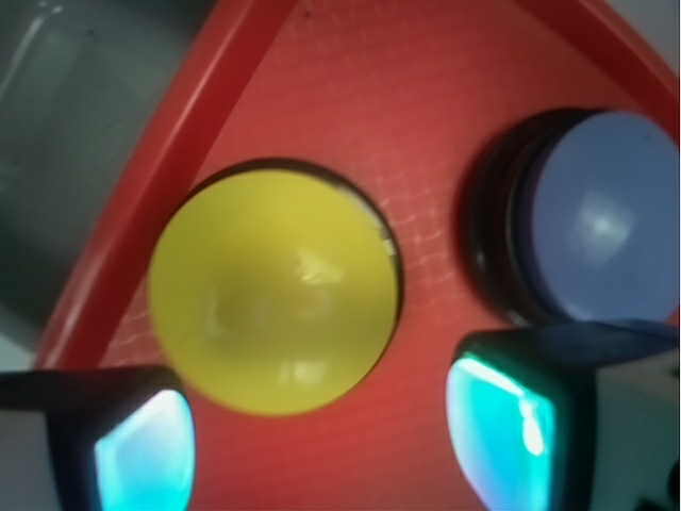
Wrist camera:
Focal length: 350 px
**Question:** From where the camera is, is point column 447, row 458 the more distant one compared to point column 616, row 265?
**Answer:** Yes.

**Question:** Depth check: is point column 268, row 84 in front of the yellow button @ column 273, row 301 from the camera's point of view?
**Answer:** No.

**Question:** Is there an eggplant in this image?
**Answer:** No.

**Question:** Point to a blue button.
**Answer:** column 607, row 218

